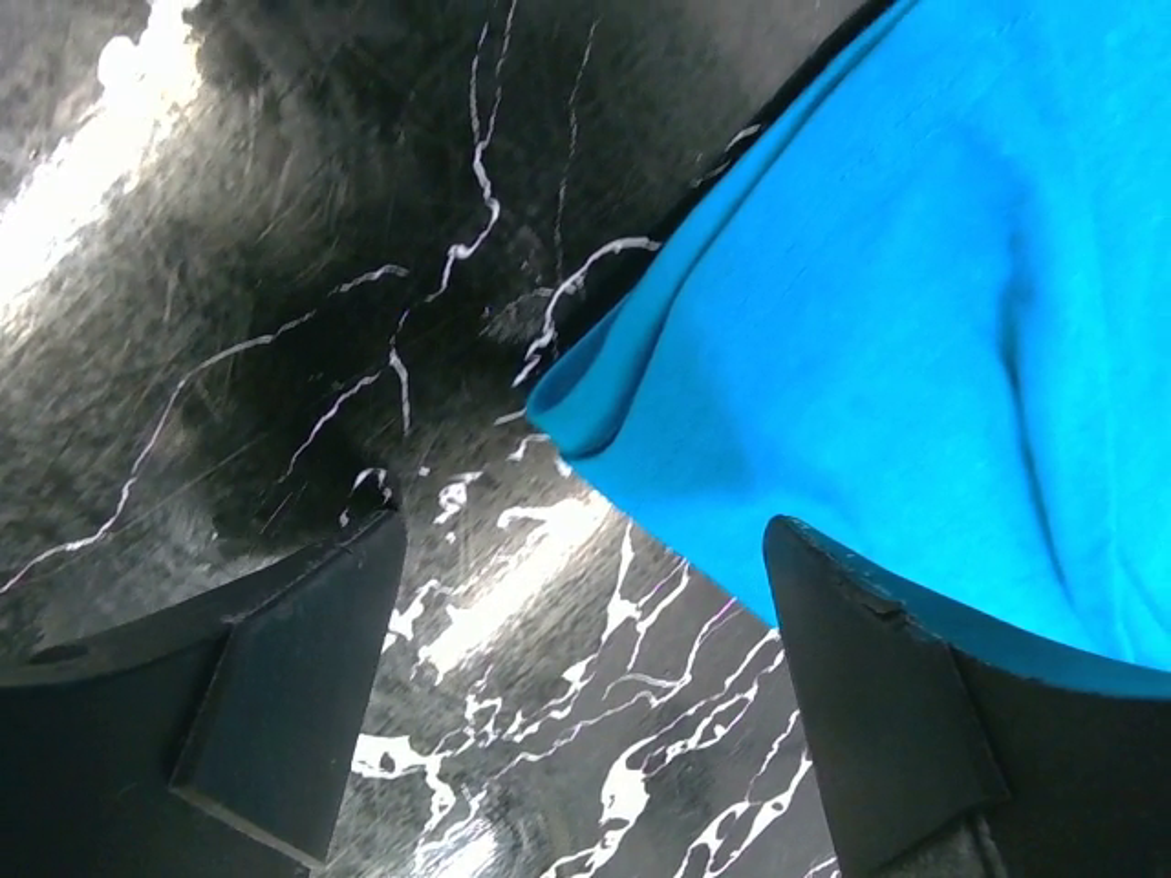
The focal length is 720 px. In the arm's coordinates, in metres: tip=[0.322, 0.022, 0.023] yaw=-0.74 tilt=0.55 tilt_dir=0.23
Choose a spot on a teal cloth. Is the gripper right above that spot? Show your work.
Teal cloth: at (897, 342)
Where the gripper would land: (557, 503)
Gap right in the picture ≈ 0.086 m
Gap up in the picture ≈ 0.032 m
Picture right, in the arm's axes = (cos(yaw), sin(yaw)) = (cos(-0.74), sin(-0.74)) = (0.738, -0.674)
Picture up, in the arm's axes = (-sin(yaw), cos(yaw)) = (0.674, 0.738)
Move = gap right · picture right + gap up · picture up = 0.086 · (0.738, -0.674) + 0.032 · (0.674, 0.738) = (0.085, -0.034) m
New position = tip + move = (0.322, 0.022) + (0.085, -0.034) = (0.407, -0.012) m
Length of the move = √(0.085² + (-0.034)²) = 0.092 m
Lined up (within 0.02 m)? 0.092 ≥ 0.02, so no
